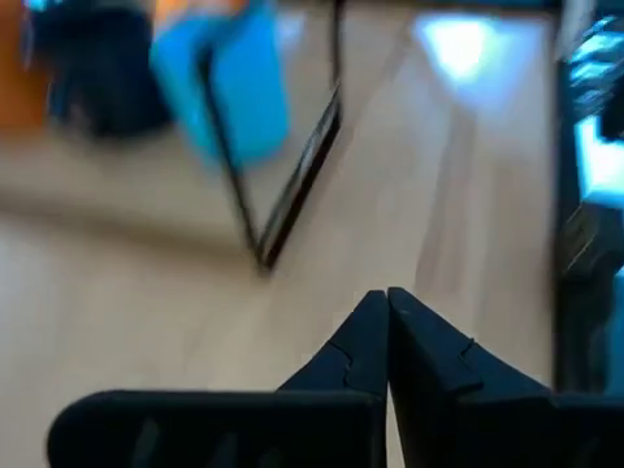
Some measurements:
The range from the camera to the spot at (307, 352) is 28 cm.
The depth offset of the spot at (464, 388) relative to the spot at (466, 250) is -27 cm.
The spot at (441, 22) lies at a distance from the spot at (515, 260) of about 40 cm.
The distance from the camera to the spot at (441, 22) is 57 cm.
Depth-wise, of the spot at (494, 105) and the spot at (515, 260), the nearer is the spot at (515, 260).
